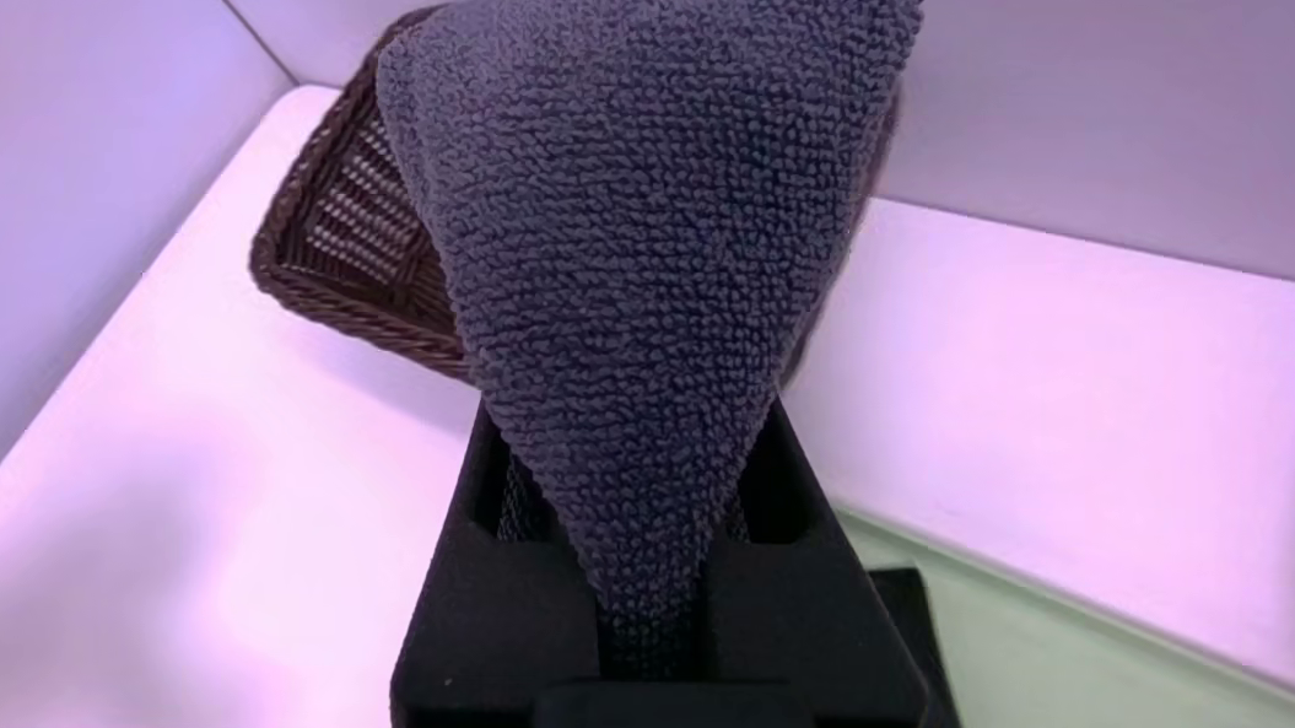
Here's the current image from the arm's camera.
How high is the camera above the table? Around 14.5 in
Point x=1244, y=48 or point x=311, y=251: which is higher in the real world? Point x=1244, y=48
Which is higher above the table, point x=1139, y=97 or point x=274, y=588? Point x=1139, y=97
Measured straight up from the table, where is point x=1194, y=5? Around 5.7 in
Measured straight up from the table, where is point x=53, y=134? Around 4.3 in
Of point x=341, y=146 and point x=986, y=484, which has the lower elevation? Point x=986, y=484
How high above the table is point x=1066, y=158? Around 2.4 in
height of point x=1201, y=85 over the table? Around 4.4 in
